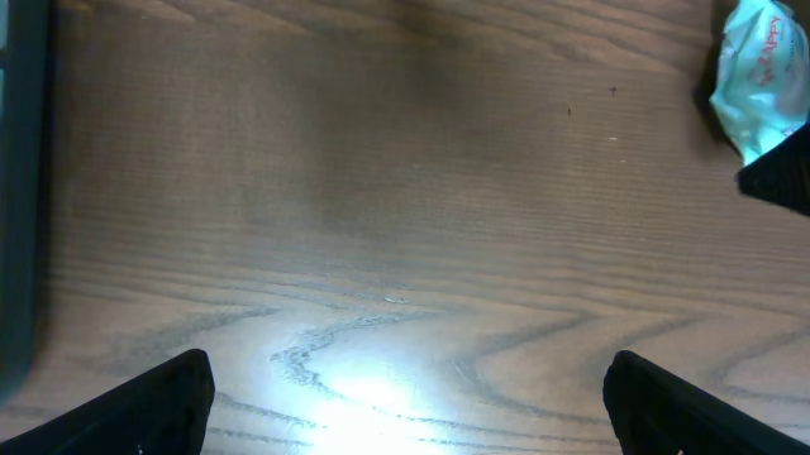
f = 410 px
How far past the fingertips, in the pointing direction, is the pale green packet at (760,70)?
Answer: 9.1 inches.
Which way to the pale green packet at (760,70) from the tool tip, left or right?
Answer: Right.
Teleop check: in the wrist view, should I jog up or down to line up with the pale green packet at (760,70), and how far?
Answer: Up 1.8 inches.
